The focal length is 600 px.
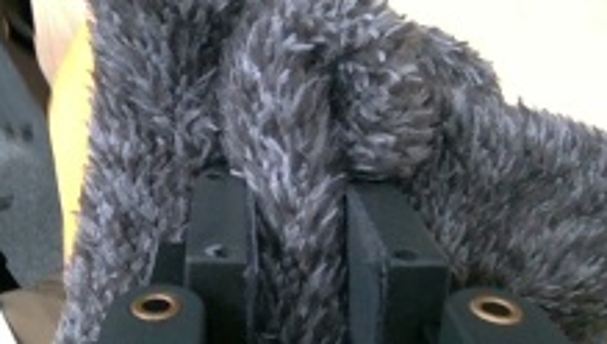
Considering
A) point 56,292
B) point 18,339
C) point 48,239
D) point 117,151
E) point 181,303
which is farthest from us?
point 48,239

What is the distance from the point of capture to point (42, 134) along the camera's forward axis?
0.463 ft

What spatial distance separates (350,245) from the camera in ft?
0.282

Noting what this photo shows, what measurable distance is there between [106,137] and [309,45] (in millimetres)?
33

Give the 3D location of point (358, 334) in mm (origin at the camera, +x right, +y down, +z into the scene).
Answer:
(7, 21, 81)

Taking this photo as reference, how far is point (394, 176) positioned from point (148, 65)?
0.040 m

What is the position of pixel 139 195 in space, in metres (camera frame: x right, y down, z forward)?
(-0.025, 0.004, 0.090)

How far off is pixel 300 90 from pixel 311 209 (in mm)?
17

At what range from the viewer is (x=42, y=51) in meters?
0.400

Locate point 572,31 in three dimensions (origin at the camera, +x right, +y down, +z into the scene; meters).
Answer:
(0.117, -0.062, 0.280)

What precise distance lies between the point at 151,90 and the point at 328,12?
0.028 meters

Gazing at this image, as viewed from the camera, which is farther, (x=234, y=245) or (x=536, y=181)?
(x=536, y=181)

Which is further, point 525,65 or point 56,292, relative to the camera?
point 56,292

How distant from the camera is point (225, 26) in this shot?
86 mm

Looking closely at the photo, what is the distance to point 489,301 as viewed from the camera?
0.072m

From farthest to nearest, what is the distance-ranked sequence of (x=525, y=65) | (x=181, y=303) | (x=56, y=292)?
1. (x=56, y=292)
2. (x=525, y=65)
3. (x=181, y=303)

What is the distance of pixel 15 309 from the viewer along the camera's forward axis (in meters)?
0.369

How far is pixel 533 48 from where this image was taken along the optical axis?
0.280m

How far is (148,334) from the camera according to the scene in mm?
61

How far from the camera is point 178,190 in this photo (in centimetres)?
9.1

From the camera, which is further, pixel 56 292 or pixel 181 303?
pixel 56 292
